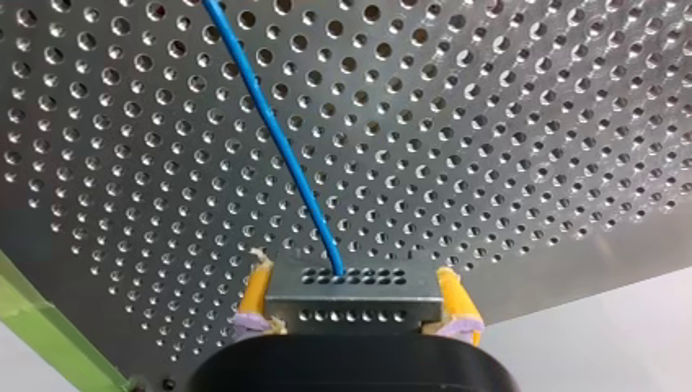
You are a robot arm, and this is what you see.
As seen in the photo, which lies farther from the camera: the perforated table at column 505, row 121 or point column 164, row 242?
Point column 164, row 242
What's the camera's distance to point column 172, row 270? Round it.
13 inches
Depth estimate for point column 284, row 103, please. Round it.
10 inches
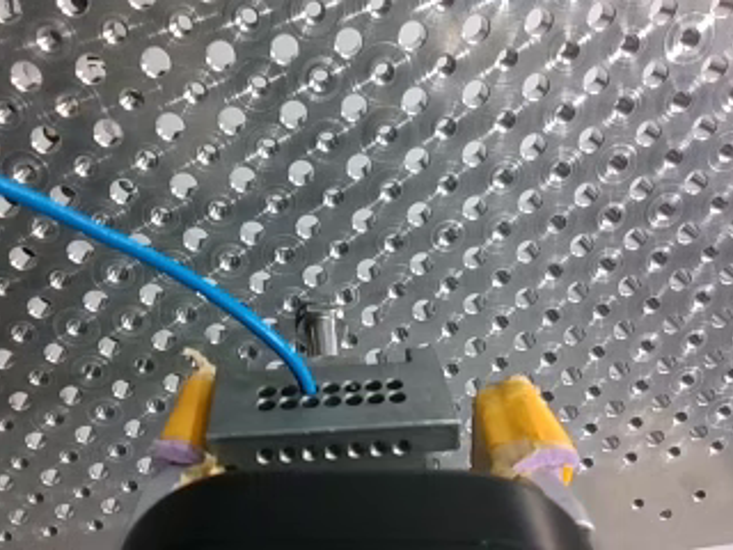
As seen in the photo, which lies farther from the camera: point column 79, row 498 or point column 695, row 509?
Point column 695, row 509
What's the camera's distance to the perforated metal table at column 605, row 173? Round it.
10 inches
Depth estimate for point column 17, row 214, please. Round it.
9 inches
